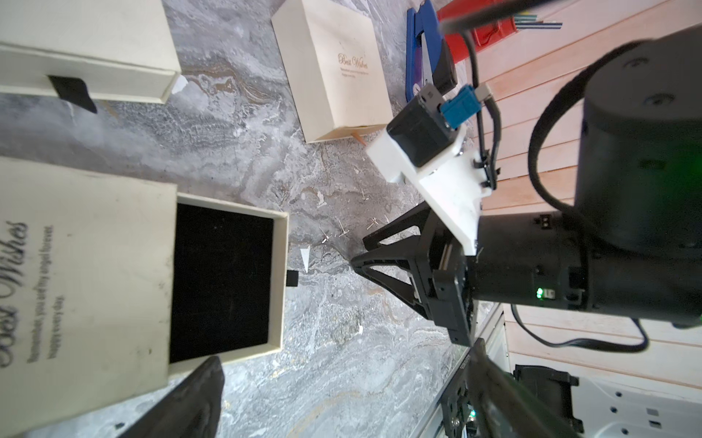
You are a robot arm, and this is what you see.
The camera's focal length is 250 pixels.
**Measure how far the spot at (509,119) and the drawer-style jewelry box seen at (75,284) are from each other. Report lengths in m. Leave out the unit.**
0.755

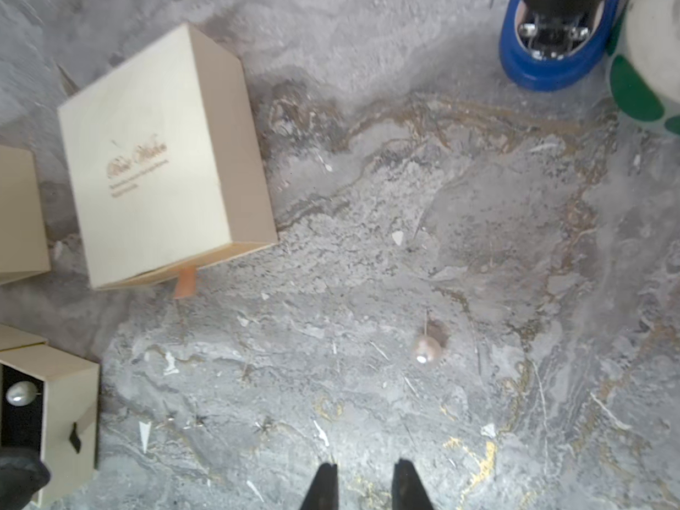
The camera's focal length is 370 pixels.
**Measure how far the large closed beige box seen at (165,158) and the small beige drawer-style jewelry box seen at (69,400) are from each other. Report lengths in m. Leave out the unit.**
0.160

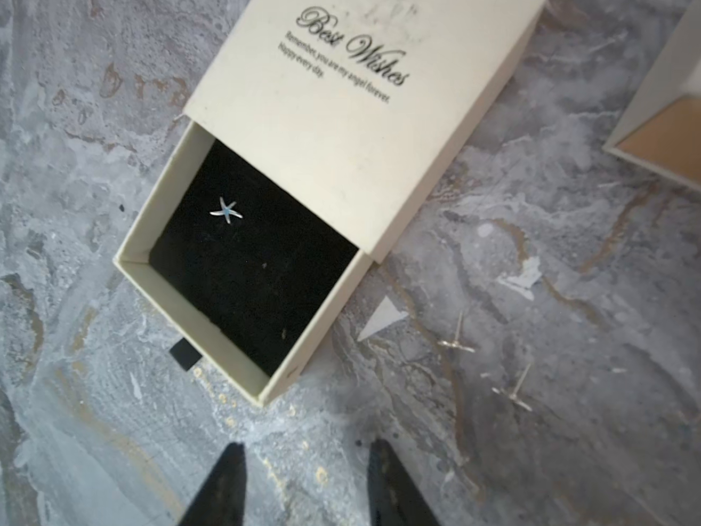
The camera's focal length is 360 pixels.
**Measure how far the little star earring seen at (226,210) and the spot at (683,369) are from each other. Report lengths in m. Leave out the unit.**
0.157

